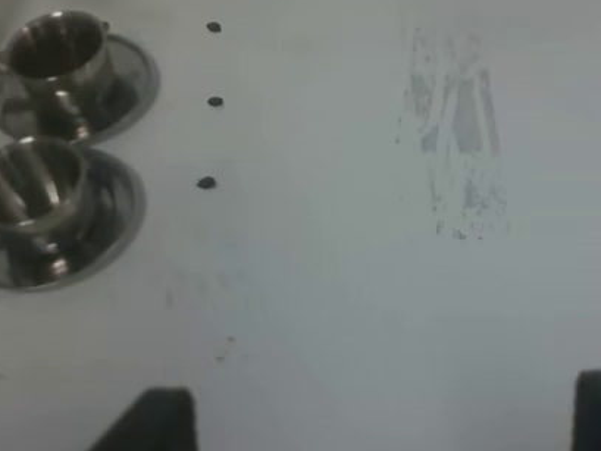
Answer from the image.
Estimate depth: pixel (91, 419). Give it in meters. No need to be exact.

0.41

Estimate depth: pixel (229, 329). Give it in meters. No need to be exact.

0.43

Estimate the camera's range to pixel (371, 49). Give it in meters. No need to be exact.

0.54

